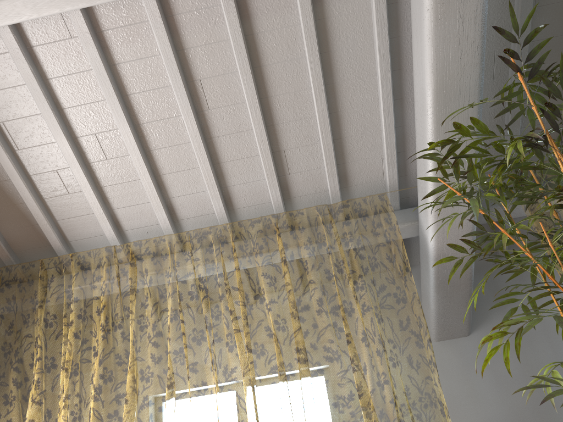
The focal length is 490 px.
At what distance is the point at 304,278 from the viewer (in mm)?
11147

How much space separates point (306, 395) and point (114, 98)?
50.0ft

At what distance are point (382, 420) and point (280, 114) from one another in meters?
7.61

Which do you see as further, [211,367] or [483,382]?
[211,367]

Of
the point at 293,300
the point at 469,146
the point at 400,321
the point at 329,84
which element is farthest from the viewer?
the point at 293,300

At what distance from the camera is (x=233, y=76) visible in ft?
10.1

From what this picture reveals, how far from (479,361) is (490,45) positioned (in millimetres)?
2296

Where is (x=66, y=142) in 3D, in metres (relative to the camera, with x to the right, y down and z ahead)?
(-1.41, -0.45, 3.21)

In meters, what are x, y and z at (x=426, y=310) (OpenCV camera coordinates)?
(1.14, 0.78, 3.81)

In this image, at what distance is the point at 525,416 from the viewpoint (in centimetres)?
351

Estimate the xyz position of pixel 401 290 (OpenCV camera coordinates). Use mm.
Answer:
(2467, 1639, 10057)

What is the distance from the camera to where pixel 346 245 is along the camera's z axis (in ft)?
34.5

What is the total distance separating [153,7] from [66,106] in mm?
893

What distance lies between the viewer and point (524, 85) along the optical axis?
7.13 ft

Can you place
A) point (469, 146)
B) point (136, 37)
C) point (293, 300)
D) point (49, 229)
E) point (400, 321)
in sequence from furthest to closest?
point (293, 300) → point (400, 321) → point (49, 229) → point (136, 37) → point (469, 146)

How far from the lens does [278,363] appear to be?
16.5 meters

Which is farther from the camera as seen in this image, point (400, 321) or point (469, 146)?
point (400, 321)

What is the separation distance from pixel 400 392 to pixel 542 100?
315 inches

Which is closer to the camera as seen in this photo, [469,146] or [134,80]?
[469,146]

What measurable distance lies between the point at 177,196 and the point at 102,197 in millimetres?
542

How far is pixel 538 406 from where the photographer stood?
353 centimetres

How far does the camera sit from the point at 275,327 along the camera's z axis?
11.0 m

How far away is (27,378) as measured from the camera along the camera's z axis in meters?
12.2
